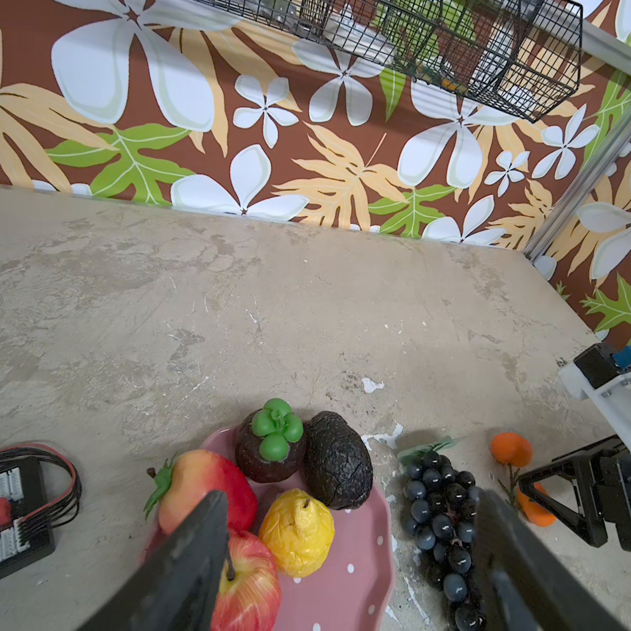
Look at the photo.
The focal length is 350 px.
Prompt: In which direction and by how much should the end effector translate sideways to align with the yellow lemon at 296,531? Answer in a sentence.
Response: The left/right gap between the gripper fingers and the yellow lemon at 296,531 measures 1.6 in left.

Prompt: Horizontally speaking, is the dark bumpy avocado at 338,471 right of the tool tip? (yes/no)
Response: No

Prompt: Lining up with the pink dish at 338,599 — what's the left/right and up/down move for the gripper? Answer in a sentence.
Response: The lateral and vertical move bringing the gripper in line with the pink dish at 338,599 is 0.4 in left and 8.9 in down.

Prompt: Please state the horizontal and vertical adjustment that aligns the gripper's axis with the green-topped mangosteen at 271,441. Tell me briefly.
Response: The gripper should go 2.5 in left and 5.0 in down.

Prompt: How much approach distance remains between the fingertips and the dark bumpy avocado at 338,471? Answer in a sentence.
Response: The axial distance from the jaws to the dark bumpy avocado at 338,471 is 5.6 in.

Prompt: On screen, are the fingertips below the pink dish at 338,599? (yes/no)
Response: No.

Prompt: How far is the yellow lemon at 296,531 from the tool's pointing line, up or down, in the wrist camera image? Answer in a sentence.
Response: Looking through the wrist camera, the vertical separation between the gripper's forward line and the yellow lemon at 296,531 is 6.3 in down.

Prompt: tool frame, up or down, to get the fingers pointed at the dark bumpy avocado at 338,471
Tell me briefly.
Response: Shift down.

